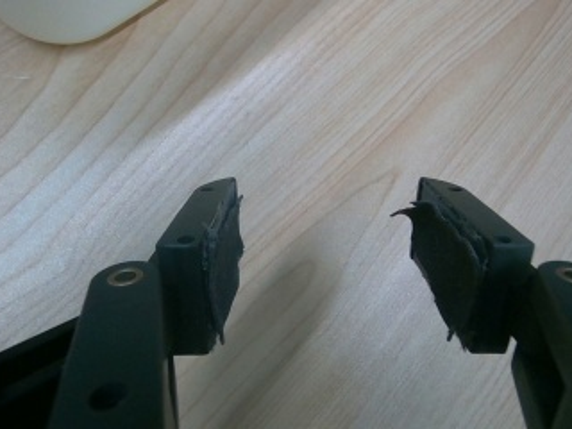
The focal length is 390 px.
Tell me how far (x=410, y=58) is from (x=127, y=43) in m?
0.116

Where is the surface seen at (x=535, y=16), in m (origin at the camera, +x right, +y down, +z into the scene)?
(0.121, -0.096, 0.182)

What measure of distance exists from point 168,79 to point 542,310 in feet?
0.460

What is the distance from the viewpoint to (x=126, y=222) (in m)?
0.133

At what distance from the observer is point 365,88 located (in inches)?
6.27

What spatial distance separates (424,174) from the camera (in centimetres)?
15.1

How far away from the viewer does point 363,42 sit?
165mm

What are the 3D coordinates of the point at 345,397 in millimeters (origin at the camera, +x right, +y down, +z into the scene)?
(20, 60, 126)

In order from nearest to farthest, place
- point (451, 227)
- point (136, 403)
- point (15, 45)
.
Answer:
point (136, 403)
point (451, 227)
point (15, 45)

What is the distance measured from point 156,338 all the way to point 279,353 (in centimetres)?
7.7

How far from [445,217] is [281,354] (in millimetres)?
71

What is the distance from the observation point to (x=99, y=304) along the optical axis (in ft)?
0.213

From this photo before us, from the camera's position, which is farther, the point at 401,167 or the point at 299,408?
the point at 401,167

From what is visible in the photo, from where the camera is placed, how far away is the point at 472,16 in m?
0.177

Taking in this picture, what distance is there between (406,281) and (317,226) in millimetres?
38

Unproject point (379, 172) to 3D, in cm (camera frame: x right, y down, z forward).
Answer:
(3.7, -1.6, 14.9)

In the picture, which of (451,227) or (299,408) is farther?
(299,408)

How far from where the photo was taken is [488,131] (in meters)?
0.161

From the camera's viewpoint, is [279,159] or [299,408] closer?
[299,408]

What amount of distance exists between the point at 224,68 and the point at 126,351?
4.90 inches

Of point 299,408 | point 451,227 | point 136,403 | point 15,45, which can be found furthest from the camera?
point 15,45

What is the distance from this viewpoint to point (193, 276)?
0.248 ft

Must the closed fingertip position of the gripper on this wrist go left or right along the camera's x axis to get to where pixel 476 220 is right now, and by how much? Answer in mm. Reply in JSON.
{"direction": "right", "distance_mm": 26}

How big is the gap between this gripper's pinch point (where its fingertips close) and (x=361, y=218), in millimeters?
34

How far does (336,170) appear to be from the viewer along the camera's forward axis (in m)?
0.147

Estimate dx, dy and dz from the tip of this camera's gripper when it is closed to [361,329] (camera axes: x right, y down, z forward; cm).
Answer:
(1.2, 3.2, 1.9)

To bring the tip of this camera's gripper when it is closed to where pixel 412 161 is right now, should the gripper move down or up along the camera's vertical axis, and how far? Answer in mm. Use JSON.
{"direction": "up", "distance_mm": 29}
